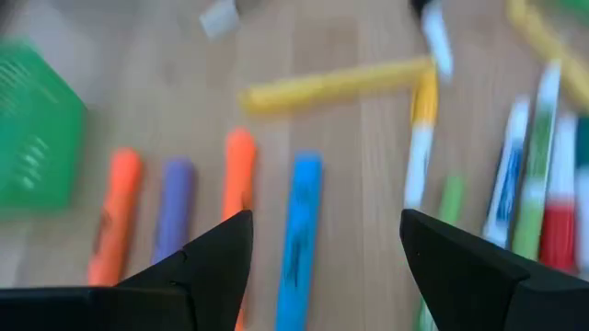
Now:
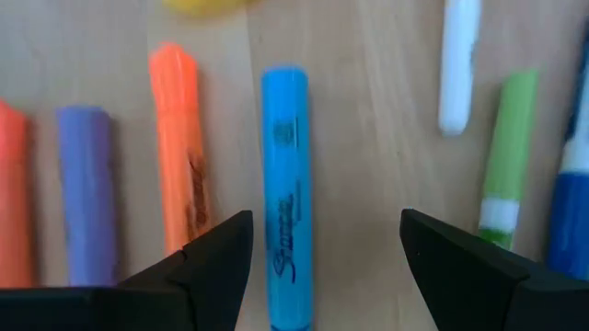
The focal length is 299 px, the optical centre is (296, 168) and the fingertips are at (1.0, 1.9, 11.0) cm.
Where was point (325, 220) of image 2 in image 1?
[323, 258]
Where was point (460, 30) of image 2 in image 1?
[420, 145]
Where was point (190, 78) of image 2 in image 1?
[250, 152]
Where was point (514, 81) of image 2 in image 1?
[450, 179]
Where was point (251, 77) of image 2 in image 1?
[287, 159]
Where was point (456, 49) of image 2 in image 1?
[418, 155]
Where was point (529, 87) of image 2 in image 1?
[459, 183]
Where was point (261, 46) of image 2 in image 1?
[296, 139]
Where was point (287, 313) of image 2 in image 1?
[289, 318]
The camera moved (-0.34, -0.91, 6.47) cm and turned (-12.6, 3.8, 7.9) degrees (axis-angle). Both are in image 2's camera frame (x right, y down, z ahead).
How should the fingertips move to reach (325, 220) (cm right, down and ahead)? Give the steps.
Match in image 1: (323, 258)
Lens distortion: small
With the camera's turn undone = (323, 258) rotated by (12.6, -3.8, -7.9) degrees = (310, 187)
Parallax in y = 187 - 220 = -33 px
Pixels from centre = 187 - 168 = 19 px
Depth = (focal length * move down - pixels from centre * move ahead) / parallax = (299 * (-0.91) - 19 * 6.47) / (-33) = (-272.09 - 122.93) / (-33) = -395.02 / (-33) = 12.0 cm
Right of the camera = (x - centre x) * depth / focal length = (325 - 296) * 12.0 / 299 = 1.2 cm
Down from the camera = (y - centre y) * depth / focal length = (220 - 168) * 12.0 / 299 = 2.1 cm
From the fingertips = (right, down, depth) - fingertips = (1.2, 2.1, 12.0) - (1.0, 1.9, 11.0) = (0.2, 0.2, 1.0) cm
Would the fingertips close on that exact spot? maybe
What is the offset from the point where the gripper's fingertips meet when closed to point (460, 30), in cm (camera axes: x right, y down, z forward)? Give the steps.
Match in image 1: (420, 145)
Lens distortion: small
With the camera's turn undone = (420, 145) rotated by (12.6, -3.8, -7.9) degrees = (394, 62)
Parallax in x = 394 - 460 = -66 px
Pixels from centre = 394 - 296 = 98 px
Depth = (focal length * move right - pixels from centre * move ahead) / parallax = (299 * (-0.34) - 98 * 6.47) / (-66) = (-101.66 - 634.06) / (-66) = -735.72 / (-66) = 11.1 cm
Right of the camera = (x - centre x) * depth / focal length = (460 - 296) * 11.1 / 299 = 6.1 cm
Down from the camera = (y - centre y) * depth / focal length = (30 - 168) * 11.1 / 299 = -5.1 cm
From the fingertips = (right, down, depth) - fingertips = (6.1, -5.1, 11.1) - (1.0, 1.9, 11.0) = (5.1, -7.0, 0.1) cm
Would the fingertips close on that exact spot? no
